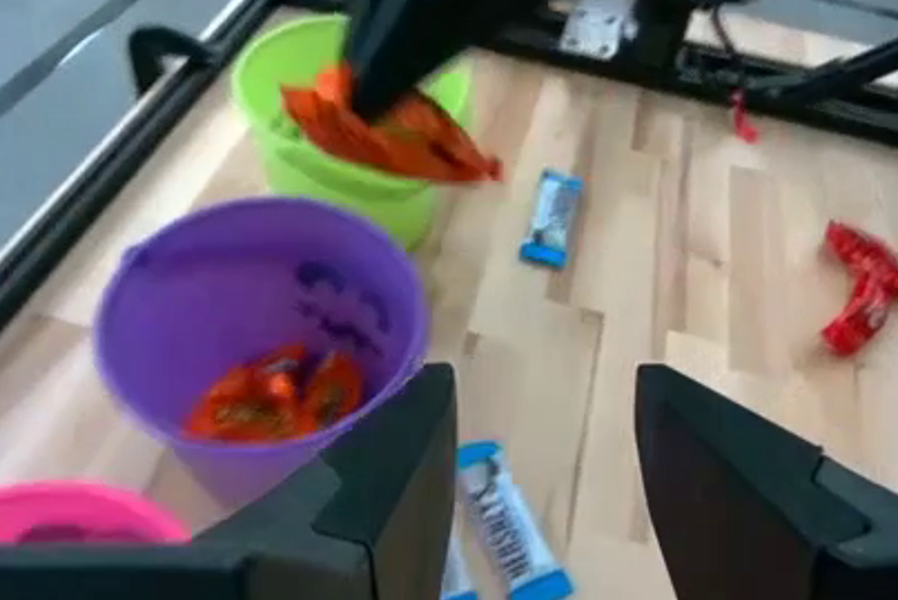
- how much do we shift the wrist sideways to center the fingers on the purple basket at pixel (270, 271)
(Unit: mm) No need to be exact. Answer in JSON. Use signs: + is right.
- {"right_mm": -131}
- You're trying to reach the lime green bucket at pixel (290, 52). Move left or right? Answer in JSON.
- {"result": "left"}
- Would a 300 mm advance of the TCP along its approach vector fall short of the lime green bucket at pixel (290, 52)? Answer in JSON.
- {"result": true}
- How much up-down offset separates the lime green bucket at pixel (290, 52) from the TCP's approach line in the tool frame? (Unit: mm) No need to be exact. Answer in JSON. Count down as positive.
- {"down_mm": -26}
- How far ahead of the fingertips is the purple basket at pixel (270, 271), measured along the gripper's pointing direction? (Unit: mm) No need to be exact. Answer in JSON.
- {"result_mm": 283}
